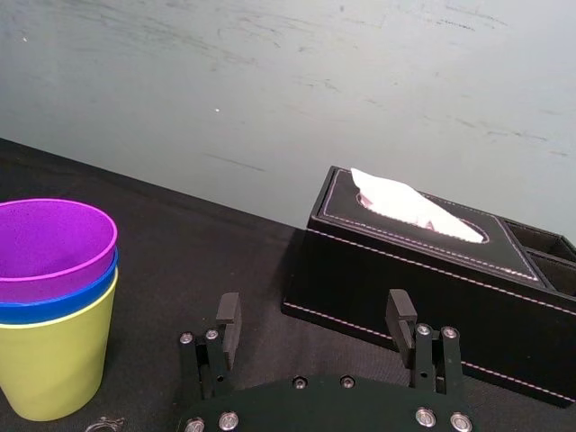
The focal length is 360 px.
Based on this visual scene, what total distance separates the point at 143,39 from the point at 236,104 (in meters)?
0.199

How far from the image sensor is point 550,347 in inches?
9.97

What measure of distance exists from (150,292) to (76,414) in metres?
0.103

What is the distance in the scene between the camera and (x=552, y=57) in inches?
19.92

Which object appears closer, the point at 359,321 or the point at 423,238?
the point at 423,238

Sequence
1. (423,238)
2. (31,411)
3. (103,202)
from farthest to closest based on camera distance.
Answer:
(103,202) → (423,238) → (31,411)

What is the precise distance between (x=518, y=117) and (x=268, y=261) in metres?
0.470

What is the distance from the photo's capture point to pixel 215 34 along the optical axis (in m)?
0.595

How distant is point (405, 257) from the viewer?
0.248 metres

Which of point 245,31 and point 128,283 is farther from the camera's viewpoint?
point 245,31

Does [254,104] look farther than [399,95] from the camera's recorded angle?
Yes

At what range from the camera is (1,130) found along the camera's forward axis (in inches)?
30.35

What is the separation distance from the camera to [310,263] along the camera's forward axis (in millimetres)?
268

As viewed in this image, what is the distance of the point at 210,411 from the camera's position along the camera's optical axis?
0.114 m

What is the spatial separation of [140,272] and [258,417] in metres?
0.223

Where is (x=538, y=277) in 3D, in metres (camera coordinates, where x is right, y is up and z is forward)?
(0.176, -0.040, 0.250)

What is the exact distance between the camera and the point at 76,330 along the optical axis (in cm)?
15.7

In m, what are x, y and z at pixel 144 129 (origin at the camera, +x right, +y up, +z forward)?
(-0.290, 0.183, 0.696)

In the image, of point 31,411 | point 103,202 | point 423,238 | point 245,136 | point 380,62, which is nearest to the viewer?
point 31,411

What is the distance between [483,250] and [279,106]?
451 millimetres

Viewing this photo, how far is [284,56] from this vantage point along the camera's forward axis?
586 millimetres

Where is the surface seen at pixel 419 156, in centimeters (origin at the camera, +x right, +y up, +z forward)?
(22.0, 11.2, 60.6)

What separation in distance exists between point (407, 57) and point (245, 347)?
50.0 centimetres
